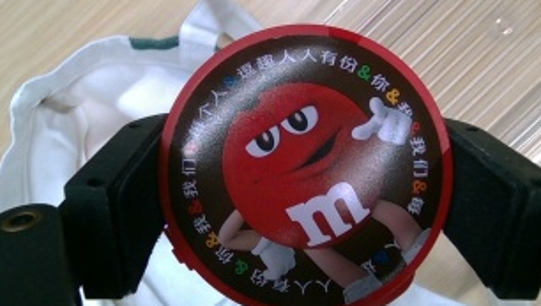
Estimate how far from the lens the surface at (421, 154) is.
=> About 7.4cm from the camera.
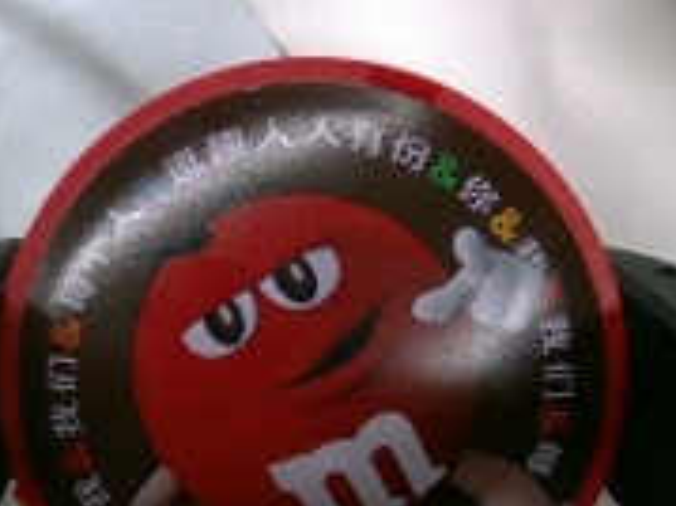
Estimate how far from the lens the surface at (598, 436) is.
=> About 7.6cm from the camera.
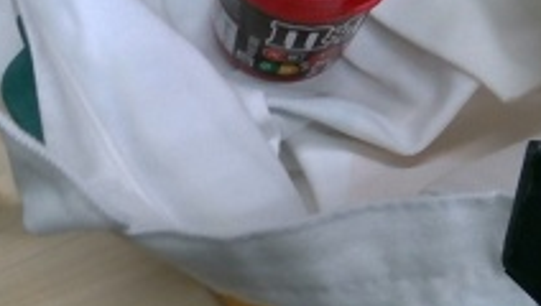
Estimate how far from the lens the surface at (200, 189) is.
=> About 17.4cm from the camera.
